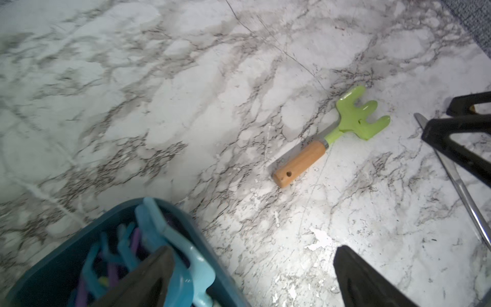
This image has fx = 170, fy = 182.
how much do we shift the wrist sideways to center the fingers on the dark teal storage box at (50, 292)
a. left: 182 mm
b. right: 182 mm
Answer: a
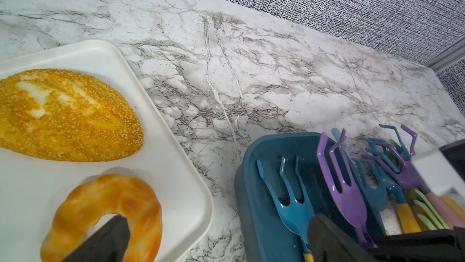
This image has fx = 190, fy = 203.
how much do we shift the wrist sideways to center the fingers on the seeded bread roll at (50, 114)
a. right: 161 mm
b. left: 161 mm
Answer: b
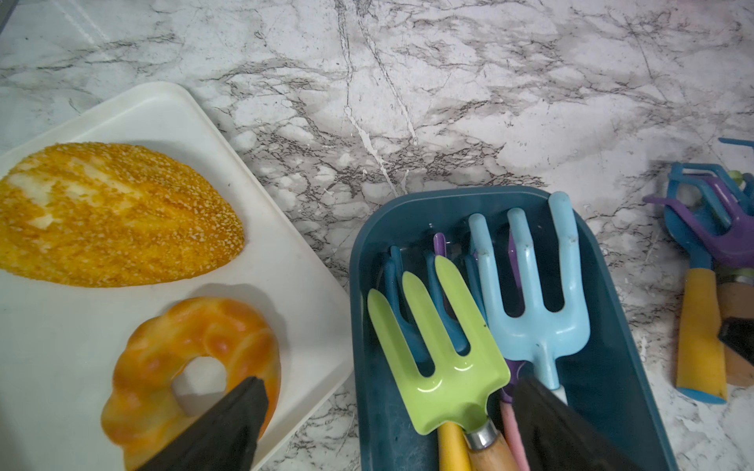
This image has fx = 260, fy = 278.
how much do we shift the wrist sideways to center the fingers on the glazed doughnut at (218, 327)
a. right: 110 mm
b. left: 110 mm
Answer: b
